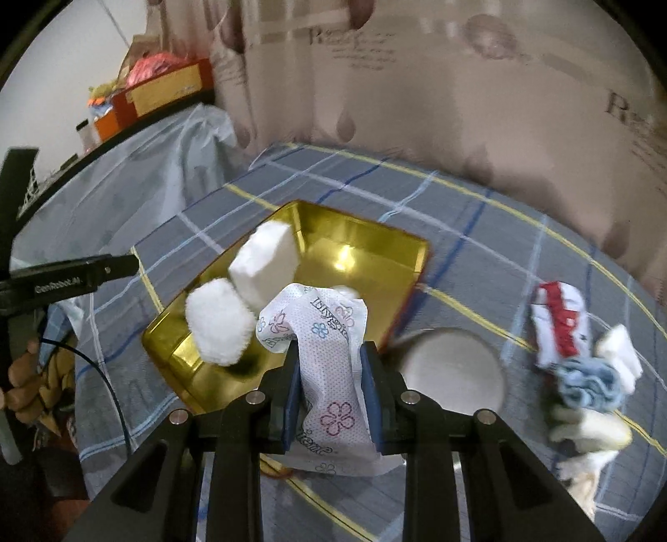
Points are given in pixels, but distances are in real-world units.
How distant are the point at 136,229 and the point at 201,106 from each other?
1.499 ft

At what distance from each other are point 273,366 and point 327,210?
17.3cm

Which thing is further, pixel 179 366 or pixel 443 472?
pixel 179 366

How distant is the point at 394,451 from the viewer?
0.212ft

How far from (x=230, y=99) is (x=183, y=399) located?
62.1 centimetres

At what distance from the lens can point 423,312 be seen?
0.24 metres

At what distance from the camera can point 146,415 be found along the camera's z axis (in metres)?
0.17

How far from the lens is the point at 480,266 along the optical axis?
267 millimetres

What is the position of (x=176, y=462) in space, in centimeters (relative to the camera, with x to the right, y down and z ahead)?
(-4.0, 4.6, 4.5)

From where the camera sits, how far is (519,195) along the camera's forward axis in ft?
1.03

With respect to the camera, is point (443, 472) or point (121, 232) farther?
point (121, 232)

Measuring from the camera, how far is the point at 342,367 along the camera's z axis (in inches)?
3.91

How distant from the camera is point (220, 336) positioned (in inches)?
7.68

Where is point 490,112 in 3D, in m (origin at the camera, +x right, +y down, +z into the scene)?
(0.231, -0.249, 0.261)

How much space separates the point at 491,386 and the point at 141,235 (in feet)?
3.06

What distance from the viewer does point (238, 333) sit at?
7.83 inches

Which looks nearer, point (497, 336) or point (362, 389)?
point (362, 389)

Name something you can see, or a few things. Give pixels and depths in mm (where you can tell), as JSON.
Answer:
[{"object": "gold tin tray", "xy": [359, 250], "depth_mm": 292}, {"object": "white flower-printed tissue pack", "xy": [325, 350], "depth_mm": 101}, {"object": "blue scrunchie", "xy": [588, 384]}, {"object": "red-and-white cloth", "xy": [559, 317]}]
